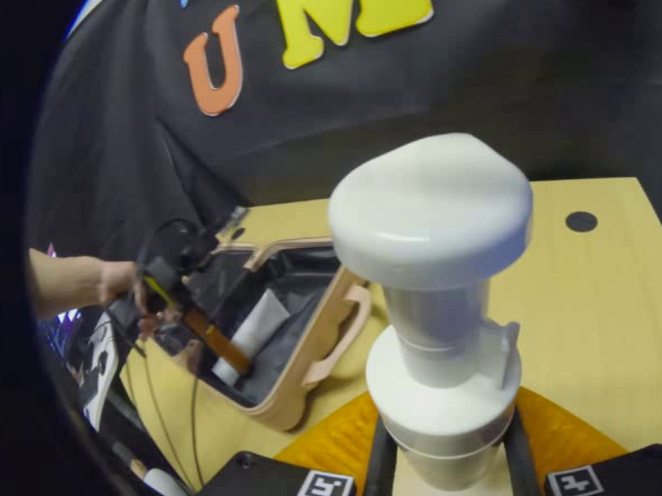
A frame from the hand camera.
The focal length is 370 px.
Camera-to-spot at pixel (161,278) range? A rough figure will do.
about 41cm
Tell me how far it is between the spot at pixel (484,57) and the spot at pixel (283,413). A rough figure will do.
about 74cm
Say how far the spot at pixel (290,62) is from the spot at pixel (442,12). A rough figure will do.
about 37cm
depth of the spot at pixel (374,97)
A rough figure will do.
about 73cm
